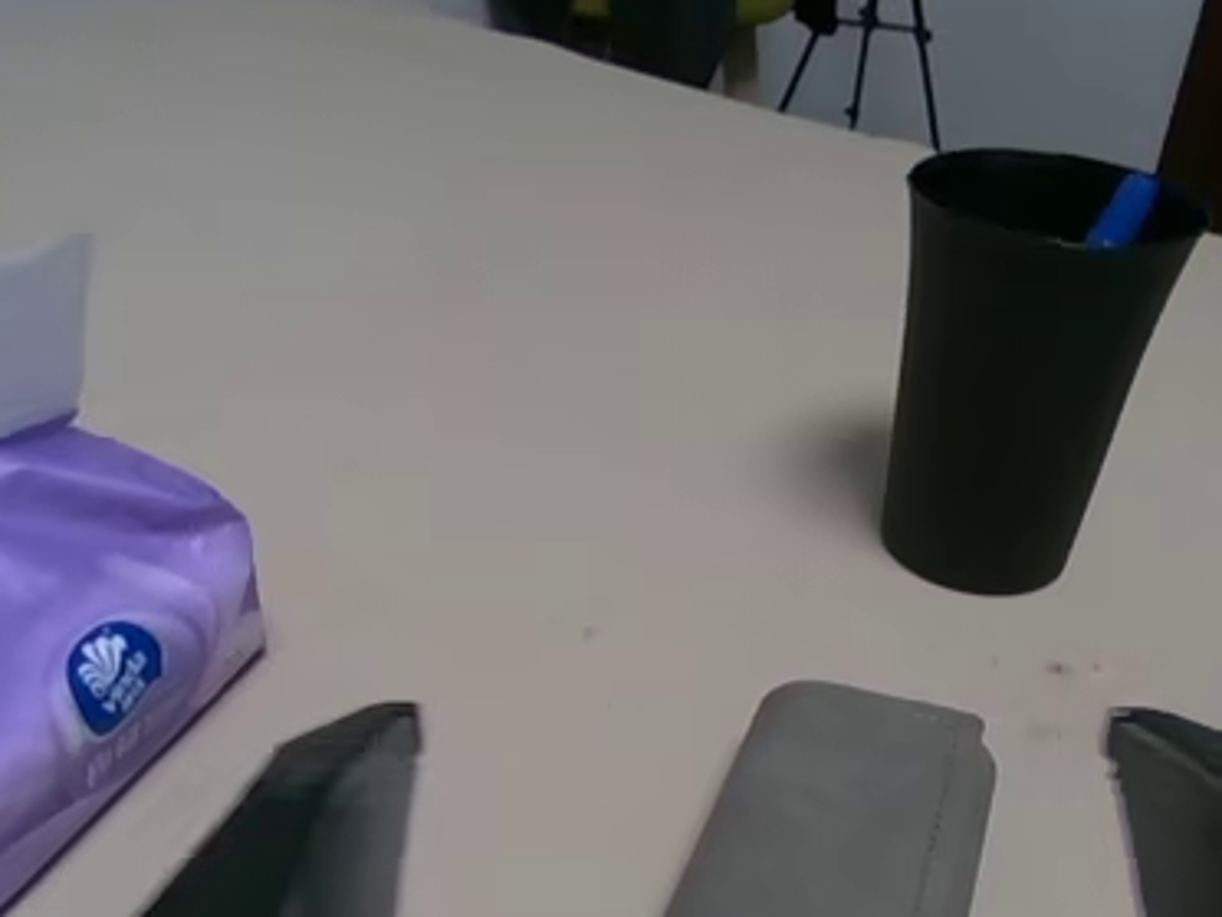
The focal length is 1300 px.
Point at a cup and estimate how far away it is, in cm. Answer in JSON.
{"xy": [1029, 317], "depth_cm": 33.2}
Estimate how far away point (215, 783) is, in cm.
31.0
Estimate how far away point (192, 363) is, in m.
0.492
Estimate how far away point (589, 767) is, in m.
0.321
